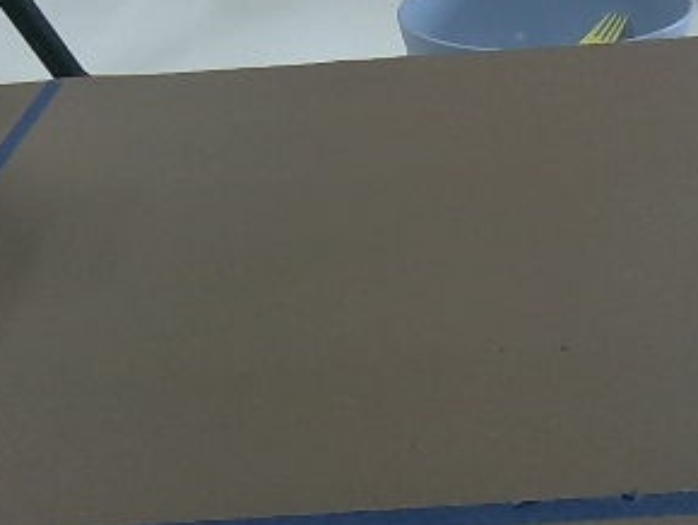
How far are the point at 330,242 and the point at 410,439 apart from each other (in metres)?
0.138

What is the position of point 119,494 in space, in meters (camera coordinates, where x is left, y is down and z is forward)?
(0.069, 0.070, 0.341)

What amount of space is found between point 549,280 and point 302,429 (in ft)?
0.403

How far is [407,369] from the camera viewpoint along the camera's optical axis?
15.11 inches

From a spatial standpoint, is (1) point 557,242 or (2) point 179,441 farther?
(1) point 557,242

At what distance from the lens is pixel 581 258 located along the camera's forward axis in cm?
43.9

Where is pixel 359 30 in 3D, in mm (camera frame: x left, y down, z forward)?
(-11, -217, 1058)

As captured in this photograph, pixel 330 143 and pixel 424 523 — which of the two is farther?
pixel 330 143

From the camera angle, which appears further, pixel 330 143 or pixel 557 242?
pixel 330 143

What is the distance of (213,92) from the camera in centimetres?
63.9

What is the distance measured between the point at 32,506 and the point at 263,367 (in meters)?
0.092

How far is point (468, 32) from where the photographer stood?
81.5 centimetres

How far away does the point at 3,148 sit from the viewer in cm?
59.4

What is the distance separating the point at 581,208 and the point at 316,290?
12.4cm

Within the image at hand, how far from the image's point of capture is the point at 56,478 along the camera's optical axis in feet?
1.151

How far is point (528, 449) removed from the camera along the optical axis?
340 millimetres

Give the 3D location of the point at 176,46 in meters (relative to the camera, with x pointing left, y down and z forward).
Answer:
(0.159, -0.200, 1.058)

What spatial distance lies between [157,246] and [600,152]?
0.687ft

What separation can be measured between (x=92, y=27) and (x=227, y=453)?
2.827 feet

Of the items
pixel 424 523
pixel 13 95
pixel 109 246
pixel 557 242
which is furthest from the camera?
pixel 13 95

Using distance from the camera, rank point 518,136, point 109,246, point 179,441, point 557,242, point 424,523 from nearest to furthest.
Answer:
1. point 424,523
2. point 179,441
3. point 557,242
4. point 109,246
5. point 518,136

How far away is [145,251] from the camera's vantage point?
47.8cm

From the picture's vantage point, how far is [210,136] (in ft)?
1.920
